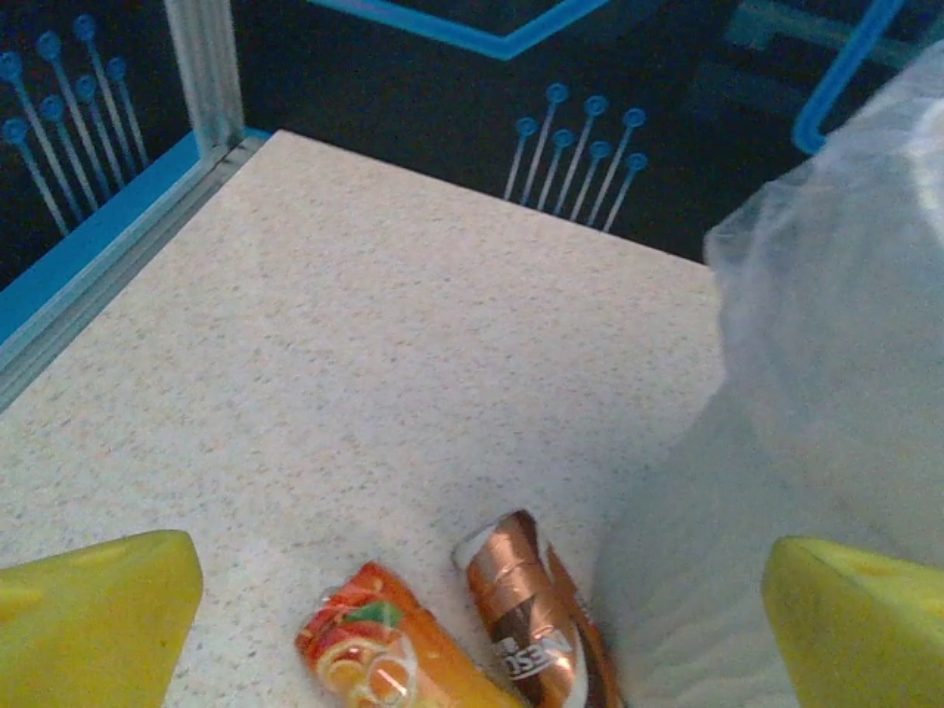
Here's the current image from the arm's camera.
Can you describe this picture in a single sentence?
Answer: Two yellow gripper fingers frame a speckled pale surface with an orange fruit-labelled package, a shiny copper-coloured container and a large translucent white plastic bag, in front of dark panels with blue lines.
tool tip to the orange bottle at (x=369, y=657), distance please
Answer in centimeters. Just the number.
Answer: 21.9
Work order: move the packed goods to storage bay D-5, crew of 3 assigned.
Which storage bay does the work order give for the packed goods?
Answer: Bay D-5
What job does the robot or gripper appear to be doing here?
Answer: Probably picking up or bagging items
which way to nudge the arm for the copper bottle at (x=524, y=606), left or right
Answer: right
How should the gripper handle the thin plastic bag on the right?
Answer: Pinch it gently and move slowly so the thin plastic doesn't tear or snag.
